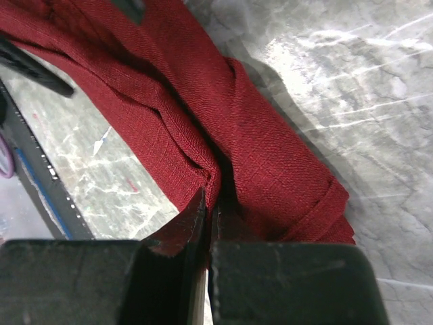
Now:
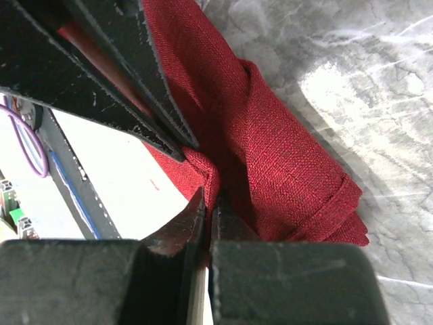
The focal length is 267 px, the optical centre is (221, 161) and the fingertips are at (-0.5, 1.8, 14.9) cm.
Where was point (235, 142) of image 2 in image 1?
[220, 144]
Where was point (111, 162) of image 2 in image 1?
[84, 161]
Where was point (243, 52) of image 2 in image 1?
[227, 50]
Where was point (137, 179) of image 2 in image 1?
[113, 179]
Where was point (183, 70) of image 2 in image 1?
[165, 68]
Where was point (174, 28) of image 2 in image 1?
[156, 23]
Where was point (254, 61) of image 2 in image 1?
[238, 59]
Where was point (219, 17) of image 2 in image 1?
[201, 11]
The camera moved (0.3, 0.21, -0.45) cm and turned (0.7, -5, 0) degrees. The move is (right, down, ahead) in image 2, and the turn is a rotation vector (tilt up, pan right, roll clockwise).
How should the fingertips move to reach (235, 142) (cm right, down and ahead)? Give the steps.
Match in image 1: (220, 144)
Lens distortion: small
Without the rotation = (220, 144) rotated by (-0.7, 5, 0) degrees = (243, 147)
Parallax in x = 243 - 235 = 8 px, too small to triangulate
Depth by eye ~ 13.3 cm
Right of the camera = (x - centre x) * depth / focal length = (235 - 221) * 13.3 / 267 = 0.7 cm
Down from the camera = (y - centre y) * depth / focal length = (142 - 161) * 13.3 / 267 = -0.9 cm
Offset = (right, down, depth) - fingertips = (0.7, -0.9, 13.3) - (-0.5, 1.8, 14.9) = (1.2, -2.7, -1.6) cm
Would the fingertips close on that exact spot? no
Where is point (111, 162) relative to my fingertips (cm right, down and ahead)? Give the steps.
Match in image 1: (84, 161)
Lens distortion: small
Without the rotation = (84, 161) rotated by (-0.7, 5, 0) degrees = (112, 164)
Parallax in y = 164 - 162 = 2 px, too small to triangulate
Depth by eye ~ 27.7 cm
Right of the camera = (x - centre x) * depth / focal length = (111 - 221) * 27.7 / 267 = -11.4 cm
Down from the camera = (y - centre y) * depth / focal length = (162 - 161) * 27.7 / 267 = 0.1 cm
Offset = (right, down, depth) - fingertips = (-11.4, 0.1, 27.7) - (-0.5, 1.8, 14.9) = (-10.9, -1.7, 12.8) cm
Would the fingertips close on that exact spot? no
